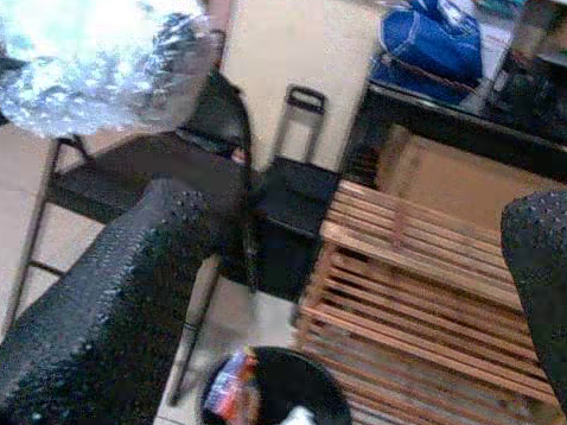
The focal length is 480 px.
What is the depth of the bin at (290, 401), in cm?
77.8
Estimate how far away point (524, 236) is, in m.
0.095
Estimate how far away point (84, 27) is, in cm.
16.2
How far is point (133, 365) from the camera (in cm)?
6.8
